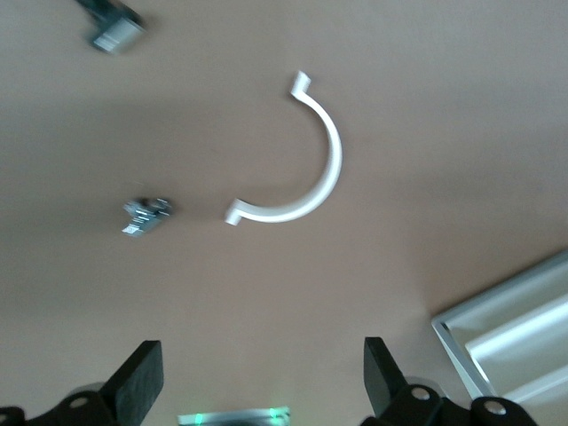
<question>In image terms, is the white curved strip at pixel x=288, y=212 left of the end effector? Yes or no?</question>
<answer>No.</answer>
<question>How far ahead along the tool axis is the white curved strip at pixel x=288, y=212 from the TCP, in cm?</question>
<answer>27.6 centimetres.</answer>
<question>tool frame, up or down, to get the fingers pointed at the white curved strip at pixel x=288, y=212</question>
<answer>Up.</answer>
